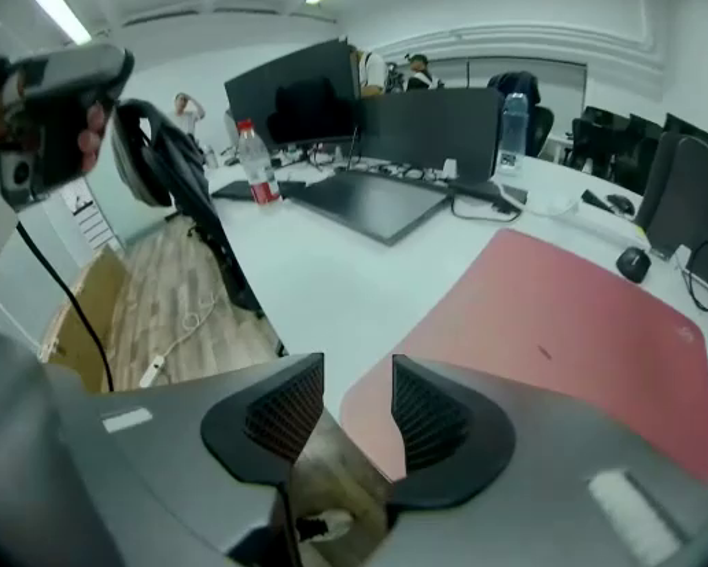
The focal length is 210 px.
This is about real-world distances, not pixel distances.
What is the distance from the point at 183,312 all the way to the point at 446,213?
172.5 centimetres

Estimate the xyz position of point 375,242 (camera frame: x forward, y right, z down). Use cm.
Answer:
(33.8, 3.6, -6.9)

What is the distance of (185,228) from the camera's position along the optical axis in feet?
7.490

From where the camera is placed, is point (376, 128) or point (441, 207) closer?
point (441, 207)

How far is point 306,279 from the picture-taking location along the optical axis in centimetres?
29.8

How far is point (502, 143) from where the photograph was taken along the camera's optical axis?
0.449m

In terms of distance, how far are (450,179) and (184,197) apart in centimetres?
73.7

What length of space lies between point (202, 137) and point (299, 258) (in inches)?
141.05

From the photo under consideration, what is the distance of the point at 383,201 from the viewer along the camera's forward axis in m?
0.405

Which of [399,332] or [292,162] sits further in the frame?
[292,162]

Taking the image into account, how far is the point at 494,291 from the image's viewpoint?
0.235 metres

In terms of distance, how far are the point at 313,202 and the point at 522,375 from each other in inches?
18.60

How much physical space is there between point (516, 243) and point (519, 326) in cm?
16.8

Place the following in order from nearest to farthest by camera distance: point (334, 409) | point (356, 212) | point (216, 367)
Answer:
point (334, 409) → point (356, 212) → point (216, 367)

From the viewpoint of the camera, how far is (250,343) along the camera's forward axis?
3.529 feet

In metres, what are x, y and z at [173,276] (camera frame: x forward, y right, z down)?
(1.580, -1.676, -0.013)

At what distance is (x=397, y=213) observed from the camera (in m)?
0.363

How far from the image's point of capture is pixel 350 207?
403 mm

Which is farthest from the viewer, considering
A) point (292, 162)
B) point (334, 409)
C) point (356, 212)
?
point (292, 162)

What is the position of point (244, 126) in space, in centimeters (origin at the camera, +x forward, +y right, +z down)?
(33.1, -23.4, -32.1)

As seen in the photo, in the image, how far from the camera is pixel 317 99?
55.0cm

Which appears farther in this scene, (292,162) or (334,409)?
(292,162)

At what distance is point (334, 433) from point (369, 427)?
32.82 inches
